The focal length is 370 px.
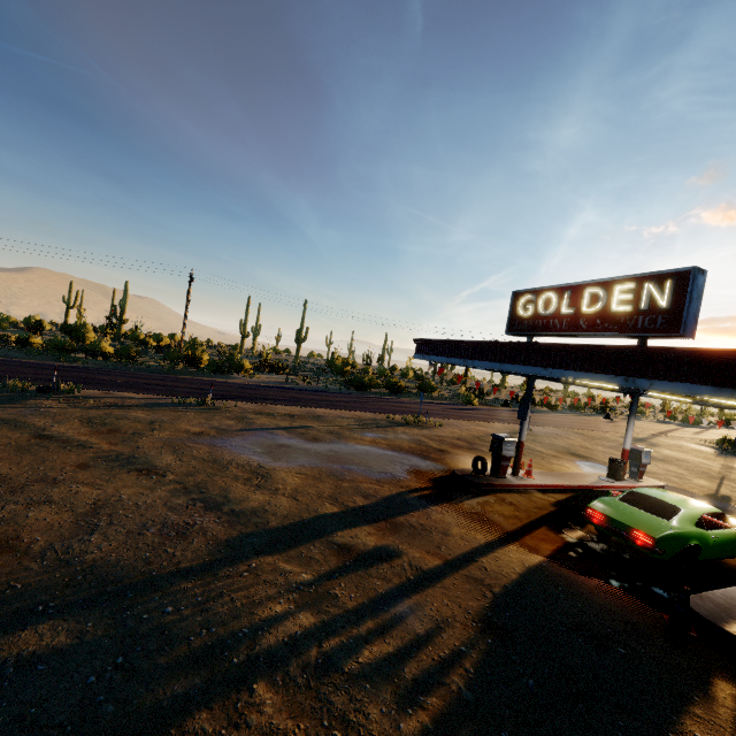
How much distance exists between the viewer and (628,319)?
30.2 ft

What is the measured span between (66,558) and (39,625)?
1.51m

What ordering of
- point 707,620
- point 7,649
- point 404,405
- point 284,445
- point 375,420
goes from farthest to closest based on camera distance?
point 404,405, point 375,420, point 284,445, point 707,620, point 7,649

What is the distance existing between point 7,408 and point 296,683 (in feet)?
49.3

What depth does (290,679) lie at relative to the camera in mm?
4301

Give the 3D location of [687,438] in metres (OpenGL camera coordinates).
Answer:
(31.81, -7.05, -36.69)

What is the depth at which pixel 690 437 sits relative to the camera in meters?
37.1

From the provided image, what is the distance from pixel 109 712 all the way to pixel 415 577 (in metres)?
4.58

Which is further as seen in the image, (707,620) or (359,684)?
(707,620)

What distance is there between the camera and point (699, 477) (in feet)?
66.5

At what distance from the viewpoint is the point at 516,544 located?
8.65m

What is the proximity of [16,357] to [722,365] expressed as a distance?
114 ft

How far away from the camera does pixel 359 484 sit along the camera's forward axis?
10.9 metres

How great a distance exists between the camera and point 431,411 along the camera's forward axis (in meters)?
28.1

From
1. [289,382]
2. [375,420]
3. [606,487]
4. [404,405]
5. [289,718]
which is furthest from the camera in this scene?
[289,382]

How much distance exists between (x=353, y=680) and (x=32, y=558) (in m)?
5.31

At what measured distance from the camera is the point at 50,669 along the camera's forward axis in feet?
13.1

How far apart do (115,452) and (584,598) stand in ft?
39.5

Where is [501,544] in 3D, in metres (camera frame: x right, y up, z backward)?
(3.11, -4.10, -8.55)

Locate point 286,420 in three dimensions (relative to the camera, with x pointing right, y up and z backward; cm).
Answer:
(-391, -252, -1775)

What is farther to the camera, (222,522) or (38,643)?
(222,522)

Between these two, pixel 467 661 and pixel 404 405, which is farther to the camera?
pixel 404 405

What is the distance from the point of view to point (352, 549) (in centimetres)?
728
